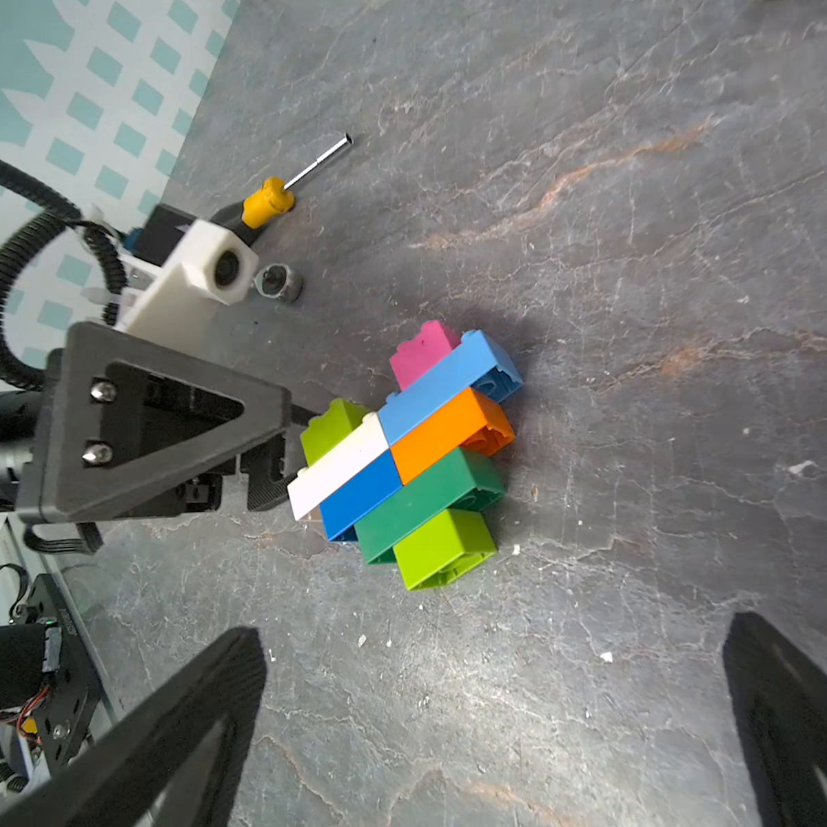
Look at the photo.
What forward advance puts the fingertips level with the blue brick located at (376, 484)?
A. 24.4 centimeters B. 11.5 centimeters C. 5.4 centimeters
B. 11.5 centimeters
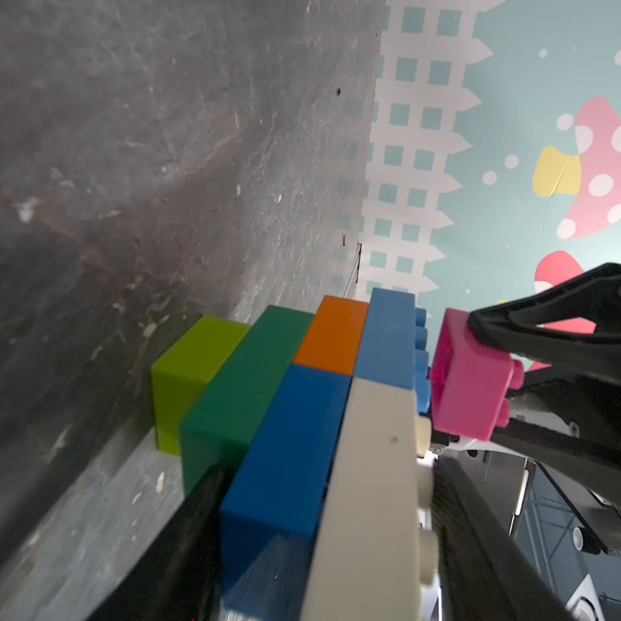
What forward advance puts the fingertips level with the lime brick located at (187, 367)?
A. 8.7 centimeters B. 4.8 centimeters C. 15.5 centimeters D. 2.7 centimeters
D. 2.7 centimeters
